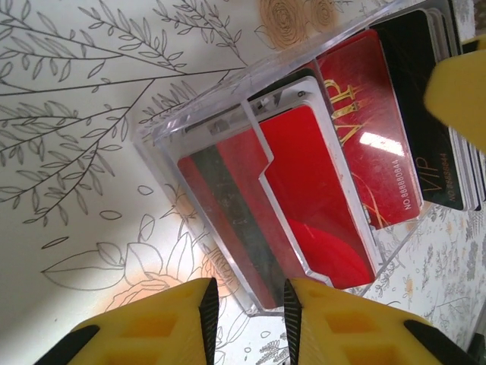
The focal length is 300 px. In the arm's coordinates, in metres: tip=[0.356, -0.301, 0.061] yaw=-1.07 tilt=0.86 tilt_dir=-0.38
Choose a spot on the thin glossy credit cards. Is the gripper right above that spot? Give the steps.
Thin glossy credit cards: at (304, 190)
Going straight down, the gripper lands at: (183, 268)
Offset right in the picture ≈ 0.028 m
Offset up in the picture ≈ 0.032 m
Picture right, in the arm's axes = (cos(yaw), sin(yaw)) = (cos(-1.07), sin(-1.07)) = (0.480, -0.877)
Picture up, in the arm's axes = (-sin(yaw), cos(yaw)) = (0.877, 0.480)
Move = offset right * picture right + offset up * picture up = 0.028 * (0.480, -0.877) + 0.032 * (0.877, 0.480) = (0.042, -0.009) m
New position = tip + move = (0.356, -0.301) + (0.042, -0.009) = (0.398, -0.310) m
Distance to move = sqrt(0.042^2 + (-0.009)^2) = 0.043 m
Lined up (within 0.02 m)? 0.043 >= 0.02, so no
